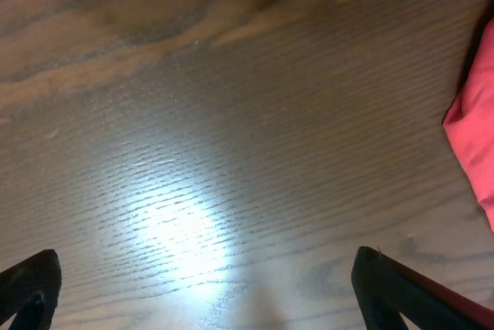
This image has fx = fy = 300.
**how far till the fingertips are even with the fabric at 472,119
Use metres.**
0.117 m

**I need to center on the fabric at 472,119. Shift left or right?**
Right

